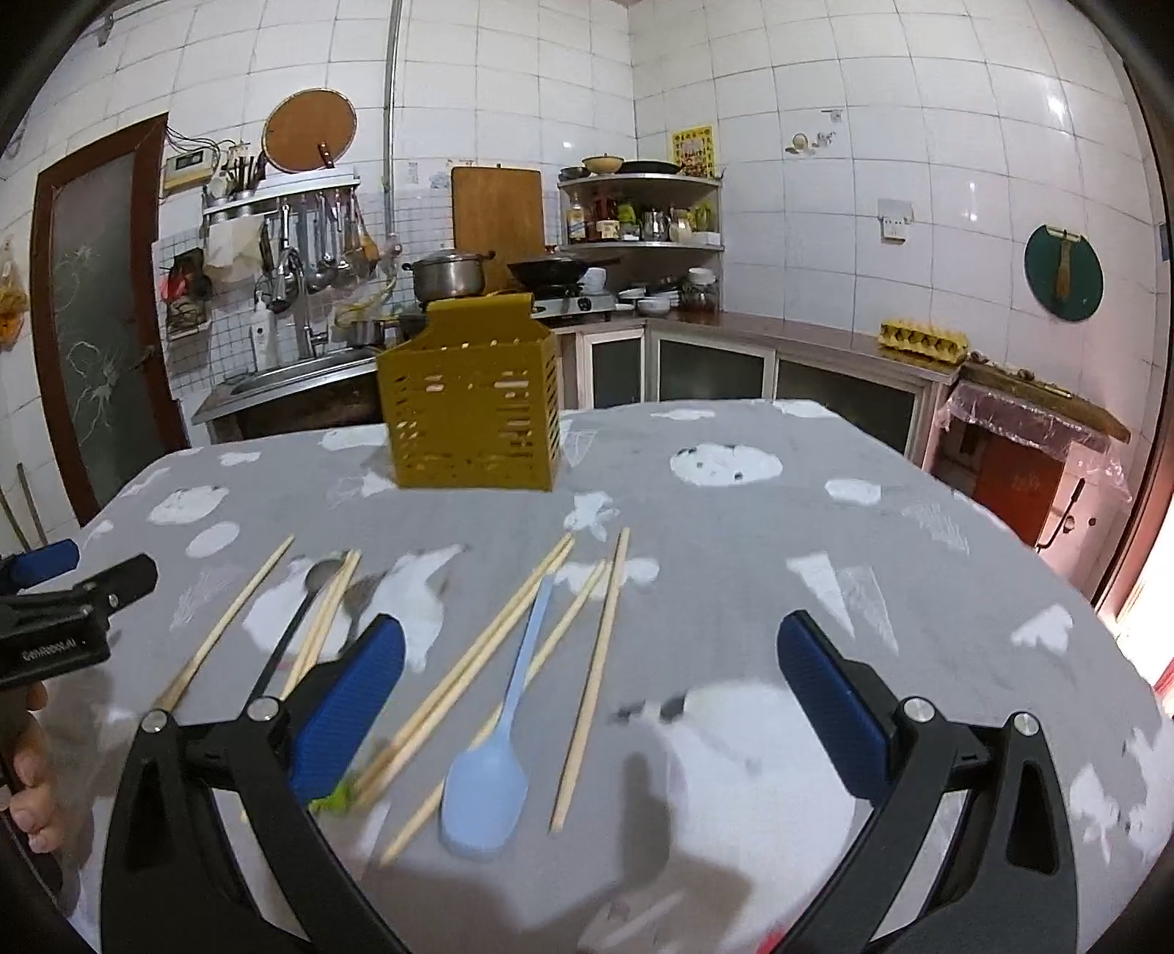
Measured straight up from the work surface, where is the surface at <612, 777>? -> 0.0 cm
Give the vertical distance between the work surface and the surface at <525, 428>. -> 5.2 cm
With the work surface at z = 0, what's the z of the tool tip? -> 9.0 cm
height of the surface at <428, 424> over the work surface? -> 5.9 cm
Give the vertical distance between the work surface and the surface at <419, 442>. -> 4.2 cm
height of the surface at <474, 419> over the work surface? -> 6.2 cm
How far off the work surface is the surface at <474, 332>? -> 12.6 cm
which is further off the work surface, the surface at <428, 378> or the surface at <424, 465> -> the surface at <428, 378>
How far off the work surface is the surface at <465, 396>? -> 8.2 cm
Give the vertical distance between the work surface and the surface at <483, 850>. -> 0.0 cm
